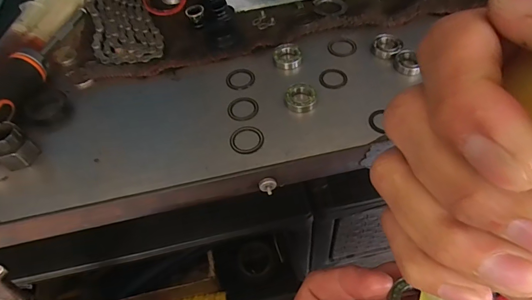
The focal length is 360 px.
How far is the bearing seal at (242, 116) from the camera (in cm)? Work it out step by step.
Endpoints: (227, 109), (259, 109)
Actual size ≈ 2.6 cm
Size in pixels = 259 - 227 = 32 px
Depth = focal length · actual size / size in pixels = 360 · 2.6 / 32 = 29.2 cm
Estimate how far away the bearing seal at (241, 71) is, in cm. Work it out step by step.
Endpoints: (225, 79), (255, 79)
Actual size ≈ 2.6 cm
Size in pixels = 255 - 225 = 30 px
Depth = focal length · actual size / size in pixels = 360 · 2.6 / 30 = 31.2 cm
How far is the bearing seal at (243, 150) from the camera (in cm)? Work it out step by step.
Endpoints: (229, 140), (264, 140)
Actual size ≈ 2.7 cm
Size in pixels = 264 - 229 = 35 px
Depth = focal length · actual size / size in pixels = 360 · 2.7 / 35 = 27.8 cm
